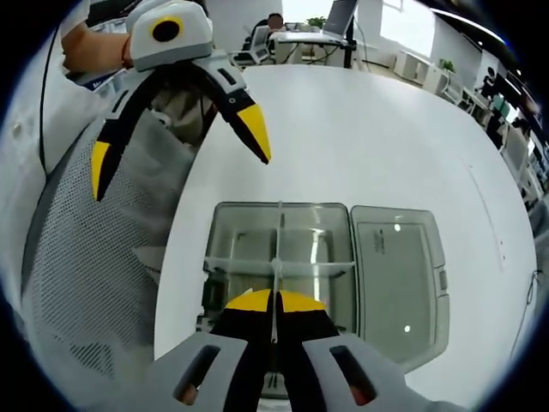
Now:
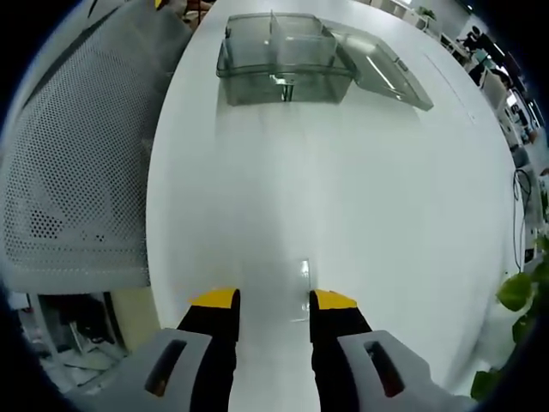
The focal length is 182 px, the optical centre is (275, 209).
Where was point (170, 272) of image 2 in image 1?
out of view
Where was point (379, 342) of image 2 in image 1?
on the gripper
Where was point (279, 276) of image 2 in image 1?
out of view
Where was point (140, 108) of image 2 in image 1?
[134, 310]
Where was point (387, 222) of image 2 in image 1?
out of view
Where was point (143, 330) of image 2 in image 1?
out of view
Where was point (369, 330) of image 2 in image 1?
on the gripper
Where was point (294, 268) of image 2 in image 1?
out of view
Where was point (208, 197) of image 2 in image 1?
out of view
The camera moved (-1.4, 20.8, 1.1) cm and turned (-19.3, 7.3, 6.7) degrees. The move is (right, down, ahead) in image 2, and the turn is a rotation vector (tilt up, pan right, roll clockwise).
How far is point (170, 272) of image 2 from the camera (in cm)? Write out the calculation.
In image 1: out of view, so can't triangulate
Depth ~ 12.2 cm
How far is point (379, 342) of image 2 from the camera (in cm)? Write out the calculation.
In image 1: it moves with the camera, so can't triangulate
Depth ~ 4.6 cm
